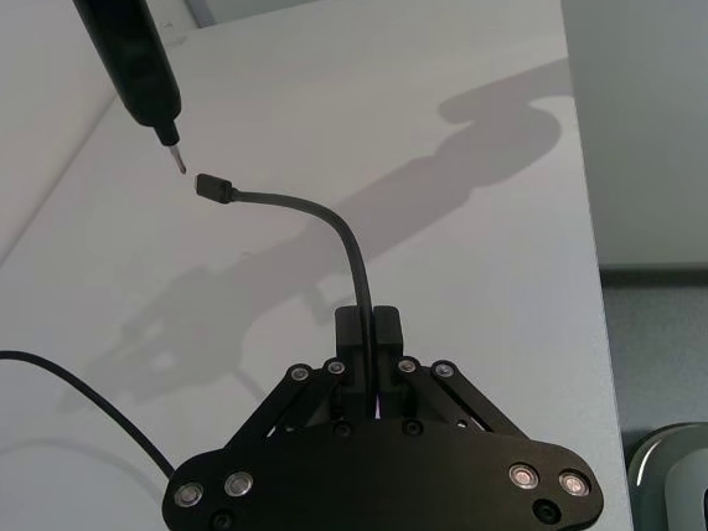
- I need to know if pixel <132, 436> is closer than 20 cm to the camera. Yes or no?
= No
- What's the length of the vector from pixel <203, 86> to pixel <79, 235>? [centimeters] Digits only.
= 27.3
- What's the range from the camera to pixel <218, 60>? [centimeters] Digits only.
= 69.1
